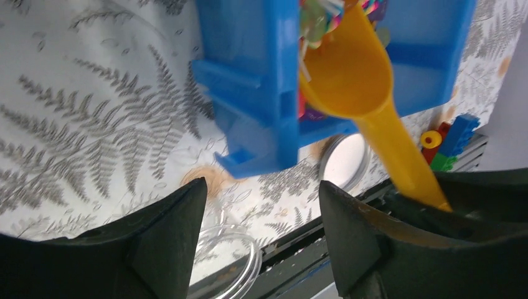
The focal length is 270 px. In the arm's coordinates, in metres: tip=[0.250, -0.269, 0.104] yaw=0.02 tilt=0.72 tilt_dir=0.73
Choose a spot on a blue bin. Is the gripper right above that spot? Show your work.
Blue bin: at (246, 71)
Going straight down, the gripper lands at: (199, 136)
Offset right in the picture: about 0.003 m
Offset up in the picture: about 0.059 m
Picture right, in the arm's axes = (cos(yaw), sin(yaw)) = (cos(0.02), sin(0.02)) = (1.000, 0.020)
Picture up, in the arm's axes = (-sin(yaw), cos(yaw)) = (-0.020, 1.000)
Move = offset right * picture right + offset up * picture up = 0.003 * (1.000, 0.020) + 0.059 * (-0.020, 1.000) = (0.002, 0.059) m
New position = tip + move = (0.250, -0.269) + (0.002, 0.059) = (0.252, -0.210) m
Length of the move = sqrt(0.002^2 + 0.059^2) = 0.059 m
Lined up (within 0.02 m)? 0.059 >= 0.02, so no
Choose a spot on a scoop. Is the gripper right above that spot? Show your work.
Scoop: at (347, 91)
Going straight down, the gripper lands at: (199, 136)
Offset right in the picture: about 0.079 m
Offset up in the picture: about 0.041 m
Picture right, in the arm's axes = (cos(yaw), sin(yaw)) = (cos(0.02), sin(0.02)) = (1.000, 0.020)
Picture up, in the arm's axes = (-sin(yaw), cos(yaw)) = (-0.020, 1.000)
Move = offset right * picture right + offset up * picture up = 0.079 * (1.000, 0.020) + 0.041 * (-0.020, 1.000) = (0.078, 0.043) m
New position = tip + move = (0.250, -0.269) + (0.078, 0.043) = (0.328, -0.226) m
Length of the move = sqrt(0.078^2 + 0.043^2) = 0.089 m
Lined up (within 0.02 m)? 0.089 >= 0.02, so no
